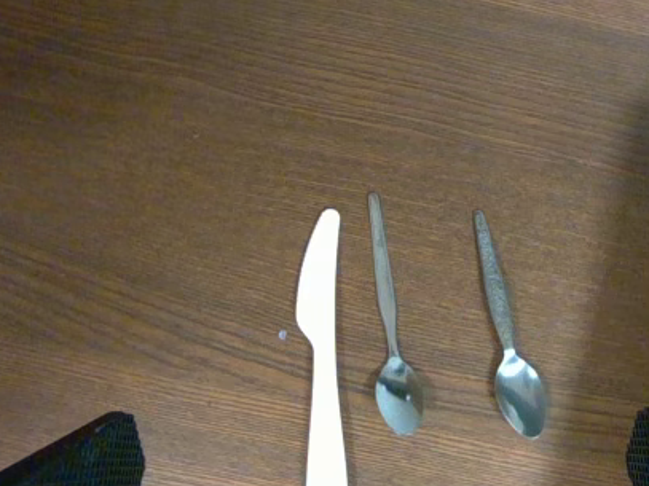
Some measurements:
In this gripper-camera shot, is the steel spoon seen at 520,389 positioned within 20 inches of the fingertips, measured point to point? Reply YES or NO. YES
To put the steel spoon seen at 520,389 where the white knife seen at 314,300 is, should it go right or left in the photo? left
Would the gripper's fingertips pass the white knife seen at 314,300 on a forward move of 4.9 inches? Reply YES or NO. NO
